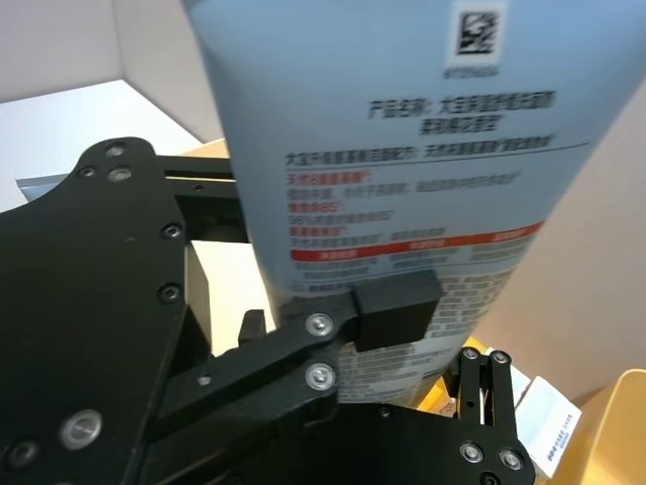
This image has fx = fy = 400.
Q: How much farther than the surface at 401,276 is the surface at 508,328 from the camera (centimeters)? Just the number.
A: 29.4
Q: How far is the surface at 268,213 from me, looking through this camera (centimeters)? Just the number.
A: 7.0
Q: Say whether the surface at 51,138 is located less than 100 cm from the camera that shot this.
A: Yes.
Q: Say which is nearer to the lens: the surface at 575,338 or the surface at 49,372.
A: surface at 49,372
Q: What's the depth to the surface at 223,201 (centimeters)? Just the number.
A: 9.9
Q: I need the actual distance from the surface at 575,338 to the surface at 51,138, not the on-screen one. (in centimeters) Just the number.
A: 65.1
